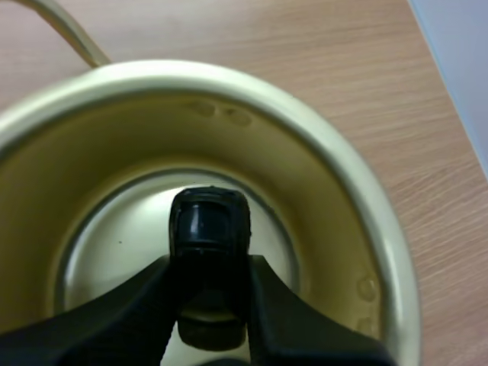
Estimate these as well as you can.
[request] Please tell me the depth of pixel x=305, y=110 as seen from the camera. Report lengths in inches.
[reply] 4 inches, roughly.
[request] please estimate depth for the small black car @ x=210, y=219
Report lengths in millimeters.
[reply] About 101 millimeters from the camera.
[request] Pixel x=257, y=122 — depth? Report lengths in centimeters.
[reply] Looks like 12 centimeters.
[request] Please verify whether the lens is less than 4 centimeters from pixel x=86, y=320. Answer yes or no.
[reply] No
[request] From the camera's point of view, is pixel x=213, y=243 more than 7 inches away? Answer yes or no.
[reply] No
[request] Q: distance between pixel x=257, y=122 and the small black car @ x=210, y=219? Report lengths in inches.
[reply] Around 2 inches.
